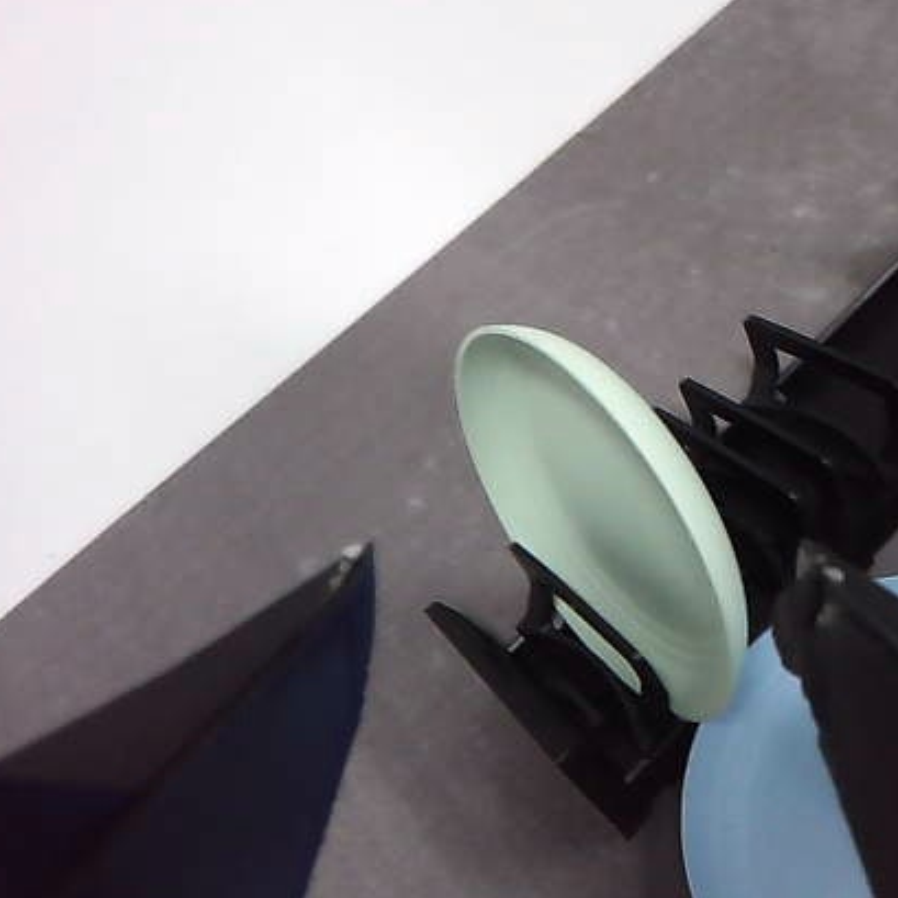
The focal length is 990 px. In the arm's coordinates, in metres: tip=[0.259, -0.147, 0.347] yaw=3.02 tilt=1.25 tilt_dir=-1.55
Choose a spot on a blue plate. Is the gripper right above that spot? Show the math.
Blue plate: at (767, 835)
Going straight down, the gripper lands: below the image
Offset right in the image ≈ -0.059 m
Offset up in the image ≈ 0.120 m
Image right, in the arm's axes = (cos(yaw), sin(yaw)) = (cos(3.02), sin(3.02)) = (-0.993, 0.121)
Image up, in the arm's axes = (-sin(yaw), cos(yaw)) = (-0.121, -0.993)
Move = offset right · image right + offset up · image up = -0.059 · (-0.993, 0.121) + 0.120 · (-0.121, -0.993) = (0.044, -0.126) m
Target = tip + move = (0.259, -0.147) + (0.044, -0.126) = (0.303, -0.273) m
Distance to move = √(0.044² + (-0.126)²) = 0.133 m
Lined up (within 0.02 m)? 0.133 ≥ 0.02, so no
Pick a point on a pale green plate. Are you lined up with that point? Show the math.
Pale green plate: at (596, 490)
Going straight down, the gripper lands: below the image
Offset right in the image ≈ -0.095 m
Offset up in the image ≈ 0.251 m
Image right, in the arm's axes = (cos(yaw), sin(yaw)) = (cos(3.02), sin(3.02)) = (-0.993, 0.121)
Image up, in the arm's axes = (-sin(yaw), cos(yaw)) = (-0.121, -0.993)
Move = offset right · image right + offset up · image up = -0.095 · (-0.993, 0.121) + 0.251 · (-0.121, -0.993) = (0.064, -0.261) m
Target = tip + move = (0.259, -0.147) + (0.064, -0.261) = (0.323, -0.408) m
Distance to move = √(0.064² + (-0.261)²) = 0.269 m
Lined up (within 0.02 m)? 0.269 ≥ 0.02, so no
